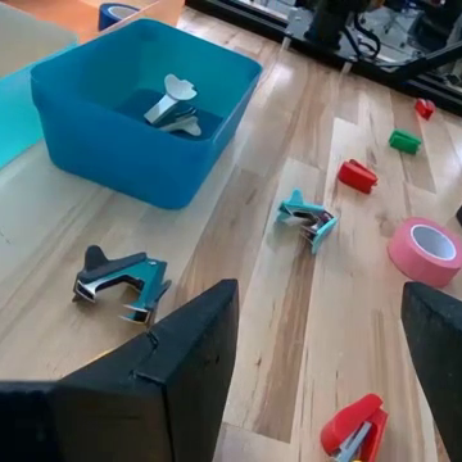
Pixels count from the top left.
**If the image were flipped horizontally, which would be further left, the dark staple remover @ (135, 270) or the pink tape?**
the pink tape

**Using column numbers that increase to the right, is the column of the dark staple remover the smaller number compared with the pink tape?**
yes

